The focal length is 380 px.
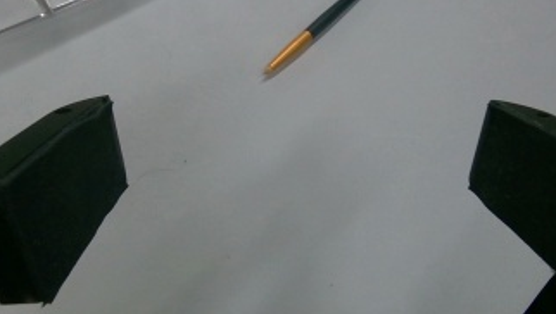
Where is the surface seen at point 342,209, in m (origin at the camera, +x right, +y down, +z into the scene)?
(0.031, 0.025, 0.179)

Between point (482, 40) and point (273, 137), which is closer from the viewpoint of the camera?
point (273, 137)

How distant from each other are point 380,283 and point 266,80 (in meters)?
0.120

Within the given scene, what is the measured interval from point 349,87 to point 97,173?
6.30 inches

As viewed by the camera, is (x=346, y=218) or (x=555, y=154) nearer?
(x=555, y=154)

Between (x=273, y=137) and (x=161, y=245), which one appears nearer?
(x=161, y=245)

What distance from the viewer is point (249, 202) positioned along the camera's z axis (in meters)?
0.176

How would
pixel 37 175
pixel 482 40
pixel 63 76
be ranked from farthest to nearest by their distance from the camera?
pixel 482 40 → pixel 63 76 → pixel 37 175

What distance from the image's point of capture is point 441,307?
164 mm

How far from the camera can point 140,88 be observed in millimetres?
199

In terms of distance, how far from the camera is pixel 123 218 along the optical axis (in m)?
0.167

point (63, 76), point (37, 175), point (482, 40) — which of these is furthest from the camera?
point (482, 40)

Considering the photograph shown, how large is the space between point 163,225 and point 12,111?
0.099 meters

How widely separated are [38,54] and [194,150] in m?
0.106

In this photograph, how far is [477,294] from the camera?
168mm

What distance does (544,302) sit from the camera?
0.556 feet

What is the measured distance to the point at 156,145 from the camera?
185 mm

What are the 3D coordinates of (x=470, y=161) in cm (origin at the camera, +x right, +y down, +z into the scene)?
(10.2, 0.2, 19.9)

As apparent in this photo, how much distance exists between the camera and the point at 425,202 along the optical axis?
0.185m

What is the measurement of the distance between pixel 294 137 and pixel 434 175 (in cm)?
7.4

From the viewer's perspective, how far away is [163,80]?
8.00 inches

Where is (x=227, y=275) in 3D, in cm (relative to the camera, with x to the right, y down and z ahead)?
(-2.2, 5.0, 16.1)
